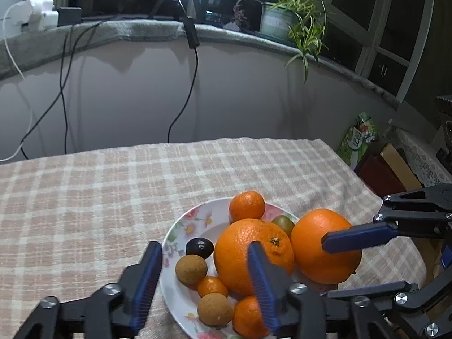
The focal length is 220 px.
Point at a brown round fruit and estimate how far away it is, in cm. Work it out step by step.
Location: (190, 268)
Endpoints: (175, 269), (207, 269)
Size in pixels = 207 - 175 = 32 px
Actual size: about 2.7 cm
Distance = focal length * actual size / size in pixels = 220 * 2.7 / 32 = 18.6 cm
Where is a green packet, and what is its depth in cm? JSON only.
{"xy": [360, 134], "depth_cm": 69.8}
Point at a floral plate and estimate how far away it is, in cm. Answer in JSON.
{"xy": [206, 220], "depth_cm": 23.4}
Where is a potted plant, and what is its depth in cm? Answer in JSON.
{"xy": [282, 23], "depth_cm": 44.2}
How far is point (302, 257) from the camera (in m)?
0.18
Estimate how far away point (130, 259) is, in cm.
20.9
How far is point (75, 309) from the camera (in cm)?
6.8
